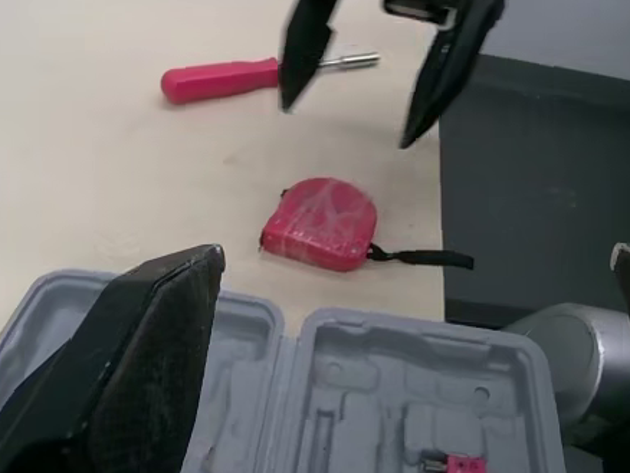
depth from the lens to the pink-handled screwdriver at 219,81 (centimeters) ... 41
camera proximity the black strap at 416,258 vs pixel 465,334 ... pixel 465,334
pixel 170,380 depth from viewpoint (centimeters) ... 8
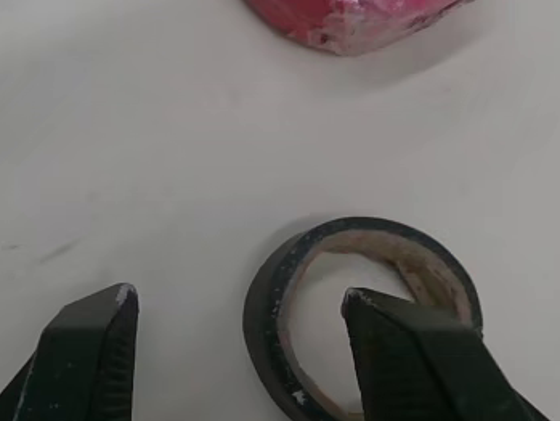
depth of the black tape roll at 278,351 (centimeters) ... 11
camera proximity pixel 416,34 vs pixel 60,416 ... pixel 60,416
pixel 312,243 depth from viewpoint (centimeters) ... 11
